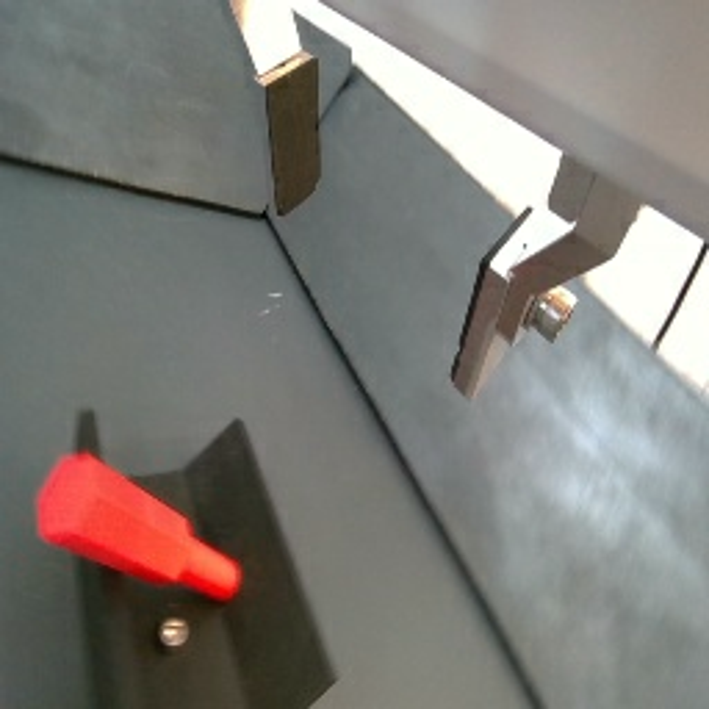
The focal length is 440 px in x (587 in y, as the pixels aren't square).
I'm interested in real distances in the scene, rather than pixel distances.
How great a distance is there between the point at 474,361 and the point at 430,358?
0.898 ft

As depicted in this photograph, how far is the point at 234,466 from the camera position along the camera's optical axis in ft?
0.795

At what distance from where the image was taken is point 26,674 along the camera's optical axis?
0.172 m

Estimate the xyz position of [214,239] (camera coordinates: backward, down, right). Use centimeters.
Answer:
(-44.9, -9.2, -13.6)

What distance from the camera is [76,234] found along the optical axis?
1.154ft

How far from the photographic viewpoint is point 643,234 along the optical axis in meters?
0.421

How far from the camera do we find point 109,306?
1.045 feet

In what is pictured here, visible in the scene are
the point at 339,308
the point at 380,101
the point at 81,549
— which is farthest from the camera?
the point at 380,101

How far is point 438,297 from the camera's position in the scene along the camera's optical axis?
0.409 metres

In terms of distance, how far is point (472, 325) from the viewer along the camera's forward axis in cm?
11.1

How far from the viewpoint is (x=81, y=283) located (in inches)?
12.57

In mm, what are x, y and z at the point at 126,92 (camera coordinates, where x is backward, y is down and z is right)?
(-418, -194, -214)

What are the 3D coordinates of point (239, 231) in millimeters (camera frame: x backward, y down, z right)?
(-483, -106, -119)

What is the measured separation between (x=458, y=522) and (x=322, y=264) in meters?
0.245

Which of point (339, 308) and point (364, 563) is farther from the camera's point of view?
point (339, 308)

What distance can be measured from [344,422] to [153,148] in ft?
0.945

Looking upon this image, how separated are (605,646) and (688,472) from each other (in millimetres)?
110

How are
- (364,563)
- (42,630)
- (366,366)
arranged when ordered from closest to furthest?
(42,630), (364,563), (366,366)

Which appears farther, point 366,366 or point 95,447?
point 366,366

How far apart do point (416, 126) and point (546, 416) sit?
1.015 feet

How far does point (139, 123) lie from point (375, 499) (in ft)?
1.168

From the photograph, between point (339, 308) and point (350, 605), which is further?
point (339, 308)

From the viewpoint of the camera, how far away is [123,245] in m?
0.371
